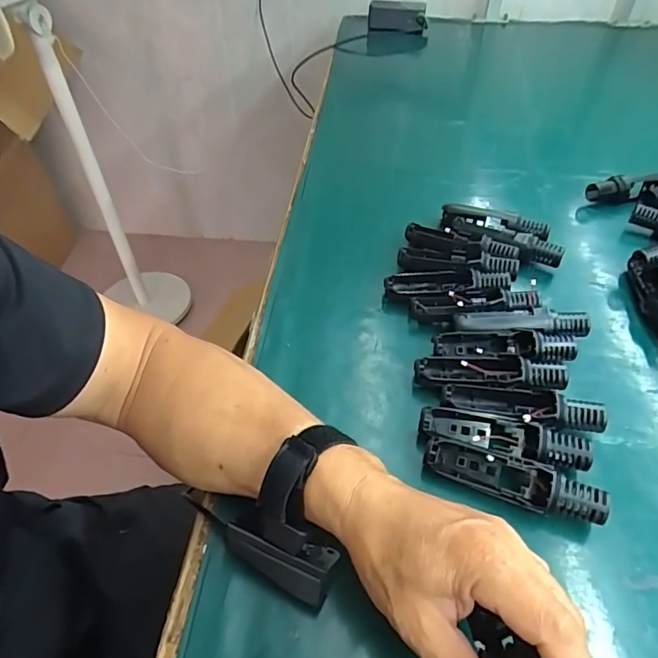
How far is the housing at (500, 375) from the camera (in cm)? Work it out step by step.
Edges: (413, 371), (568, 373)
True span ≈ 13.1 cm
Span in the image = √((568 - 413)² + (373 - 371)²) = 155 px
Focal length ≈ 490 px
Depth = focal length × true span / span in the image = 490 × 13.1 / 155 = 41.4 cm
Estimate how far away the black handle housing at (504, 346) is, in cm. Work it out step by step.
Edges: (432, 340), (578, 349)
True span ≈ 13.0 cm
Span in the image = √((578 - 432)² + (349 - 340)²) = 146 px
Depth = focal length × true span / span in the image = 490 × 13.0 / 146 = 43.6 cm
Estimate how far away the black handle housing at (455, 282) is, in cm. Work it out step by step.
Edges: (383, 288), (512, 280)
True span ≈ 13.0 cm
Span in the image = √((512 - 383)² + (288 - 280)²) = 129 px
Depth = focal length × true span / span in the image = 490 × 13.0 / 129 = 49.4 cm
